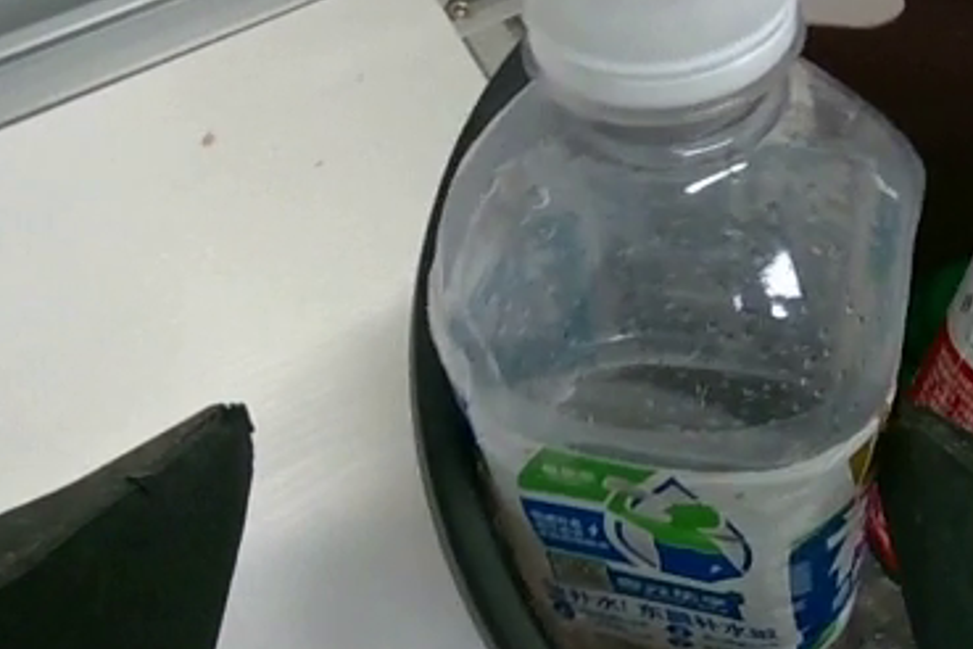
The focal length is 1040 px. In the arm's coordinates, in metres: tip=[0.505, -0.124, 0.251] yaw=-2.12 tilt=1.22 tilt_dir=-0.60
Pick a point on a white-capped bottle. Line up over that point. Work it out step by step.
White-capped bottle: pixel (671, 344)
Where the gripper would land: (564, 427)
Offset right in the image ≈ 0.014 m
Offset up in the image ≈ 0.008 m
Image right, in the arm's axes = (cos(yaw), sin(yaw)) = (cos(-2.12), sin(-2.12)) = (-0.522, -0.853)
Image up, in the arm's axes = (-sin(yaw), cos(yaw)) = (0.853, -0.522)
Move = offset right * image right + offset up * image up = 0.014 * (-0.522, -0.853) + 0.008 * (0.853, -0.522) = (0.000, -0.016) m
Goal = tip + move = (0.505, -0.124) + (0.000, -0.016) = (0.505, -0.140) m
Distance to move = sqrt(0.000^2 + (-0.016)^2) = 0.016 m
Lined up before moving (within 0.02 m)? 0.016 < 0.02, so yes
